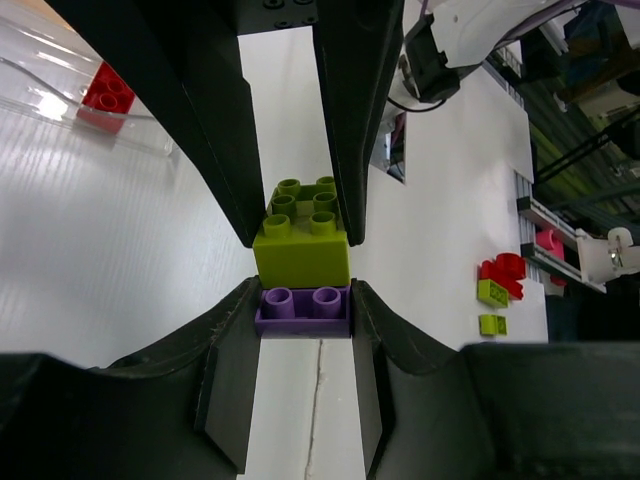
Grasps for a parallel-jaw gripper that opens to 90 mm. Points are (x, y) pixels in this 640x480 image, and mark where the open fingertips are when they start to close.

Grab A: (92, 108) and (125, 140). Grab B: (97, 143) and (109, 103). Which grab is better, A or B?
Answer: B

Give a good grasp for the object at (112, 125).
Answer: [[99, 143], [102, 105]]

